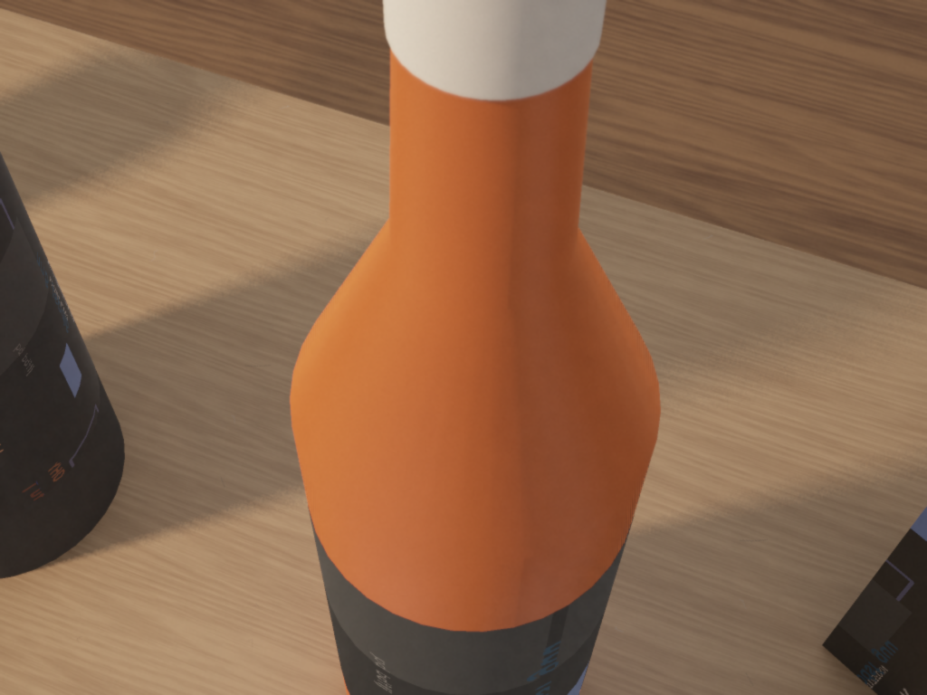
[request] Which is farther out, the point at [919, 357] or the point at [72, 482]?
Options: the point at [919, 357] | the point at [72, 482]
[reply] the point at [919, 357]
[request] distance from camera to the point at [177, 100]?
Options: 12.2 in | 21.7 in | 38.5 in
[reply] 21.7 in
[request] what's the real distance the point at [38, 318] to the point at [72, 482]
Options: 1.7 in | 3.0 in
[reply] 3.0 in
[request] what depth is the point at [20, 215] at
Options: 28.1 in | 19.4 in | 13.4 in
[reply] 13.4 in
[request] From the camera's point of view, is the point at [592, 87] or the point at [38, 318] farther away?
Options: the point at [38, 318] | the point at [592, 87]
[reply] the point at [592, 87]
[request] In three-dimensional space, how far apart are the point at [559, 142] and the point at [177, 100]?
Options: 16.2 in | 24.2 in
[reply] 16.2 in
